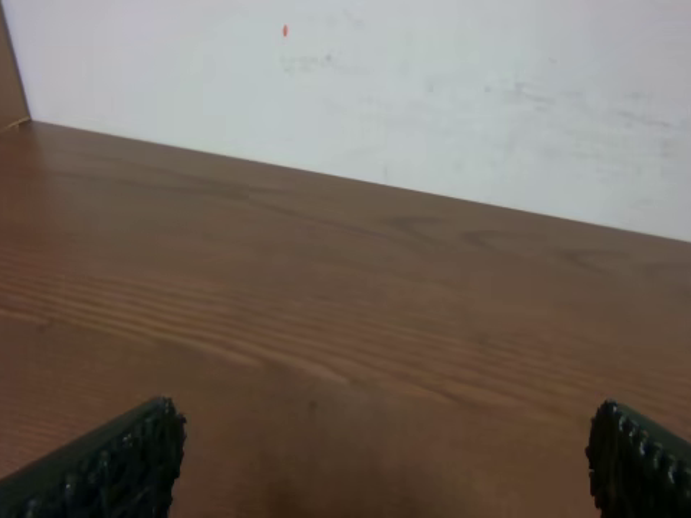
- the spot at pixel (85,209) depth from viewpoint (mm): 487
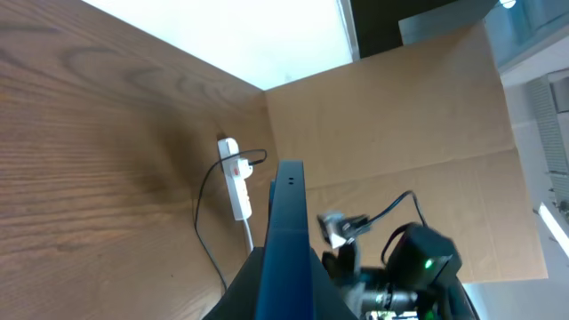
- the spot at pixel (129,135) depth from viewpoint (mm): 463
